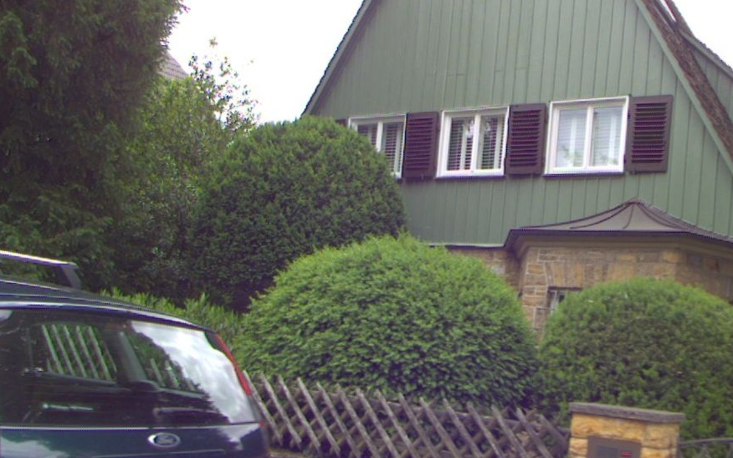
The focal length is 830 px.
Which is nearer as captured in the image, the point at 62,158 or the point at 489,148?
the point at 62,158

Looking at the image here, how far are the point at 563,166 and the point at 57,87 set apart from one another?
22.8ft

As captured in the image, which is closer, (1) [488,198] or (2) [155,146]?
(1) [488,198]

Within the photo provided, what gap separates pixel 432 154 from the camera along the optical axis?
13.2m

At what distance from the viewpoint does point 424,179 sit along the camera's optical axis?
13.3 meters

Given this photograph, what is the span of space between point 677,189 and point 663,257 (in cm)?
172

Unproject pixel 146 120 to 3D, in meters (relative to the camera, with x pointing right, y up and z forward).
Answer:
(-3.72, 1.75, 14.83)

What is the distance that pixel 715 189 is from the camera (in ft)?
35.0

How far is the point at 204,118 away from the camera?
15480mm

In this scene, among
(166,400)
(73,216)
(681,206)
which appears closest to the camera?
(166,400)

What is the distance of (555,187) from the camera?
39.5 ft

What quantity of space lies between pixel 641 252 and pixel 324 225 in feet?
13.4

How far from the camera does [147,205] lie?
1464 cm

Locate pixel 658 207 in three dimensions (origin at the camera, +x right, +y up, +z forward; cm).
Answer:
(400, 29, 1109)

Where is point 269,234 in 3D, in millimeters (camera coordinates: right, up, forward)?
(-1253, -80, 11090)

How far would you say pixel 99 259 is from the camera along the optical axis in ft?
40.5

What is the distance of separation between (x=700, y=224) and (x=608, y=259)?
65.8 inches

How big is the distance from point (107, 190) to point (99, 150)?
1.86 ft

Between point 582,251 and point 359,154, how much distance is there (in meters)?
3.45

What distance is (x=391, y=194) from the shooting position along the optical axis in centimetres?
1192

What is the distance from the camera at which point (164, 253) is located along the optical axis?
46.6 feet

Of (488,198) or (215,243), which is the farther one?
(488,198)

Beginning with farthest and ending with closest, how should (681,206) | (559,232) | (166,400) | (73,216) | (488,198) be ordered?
(488,198), (73,216), (681,206), (559,232), (166,400)
